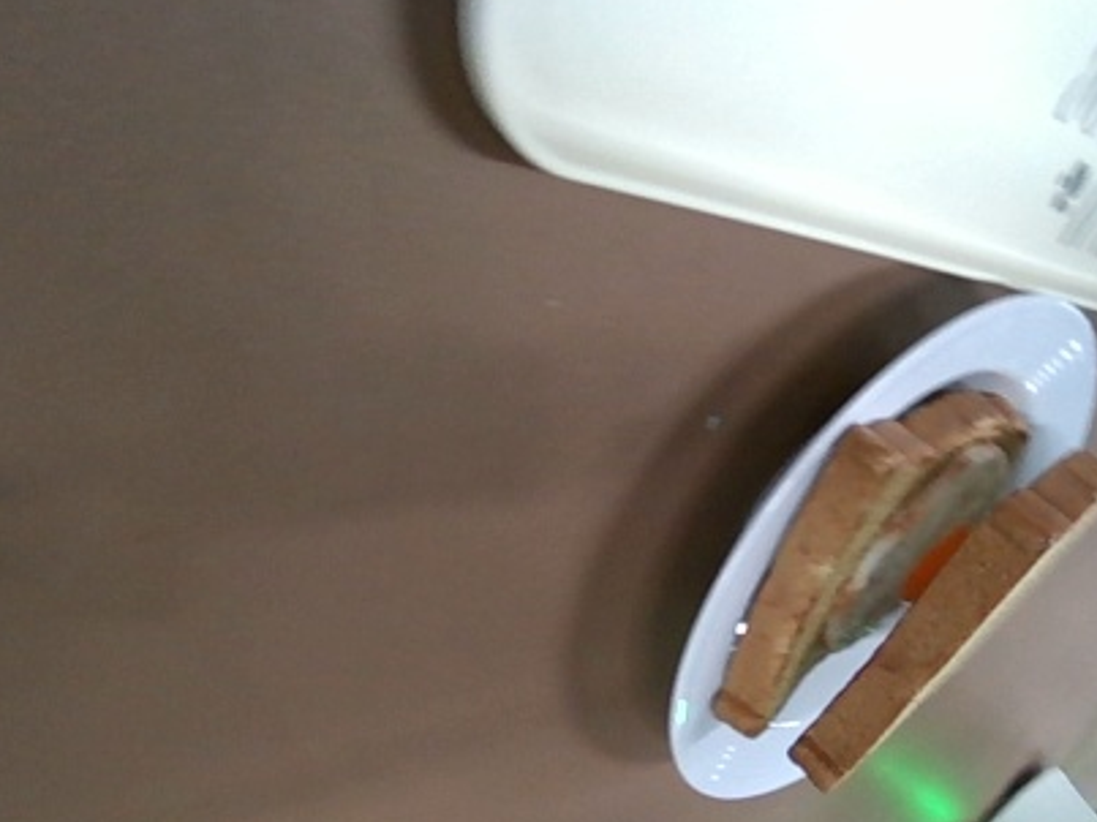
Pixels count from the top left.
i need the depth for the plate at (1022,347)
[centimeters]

About 35.9 cm.

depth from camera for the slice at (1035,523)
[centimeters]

About 30.8 cm.

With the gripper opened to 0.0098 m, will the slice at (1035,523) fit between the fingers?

No.

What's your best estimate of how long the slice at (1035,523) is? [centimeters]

About 13.6 cm.

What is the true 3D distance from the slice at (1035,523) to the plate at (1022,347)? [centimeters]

About 8.0 cm.

